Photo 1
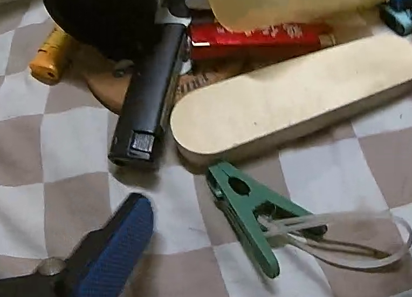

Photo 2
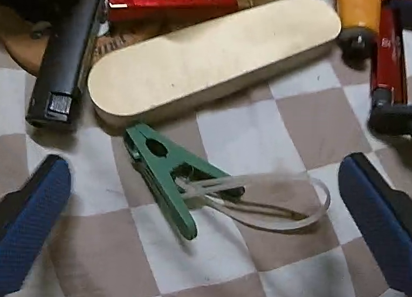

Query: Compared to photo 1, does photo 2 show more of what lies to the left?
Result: no
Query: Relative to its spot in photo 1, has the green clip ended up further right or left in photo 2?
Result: left
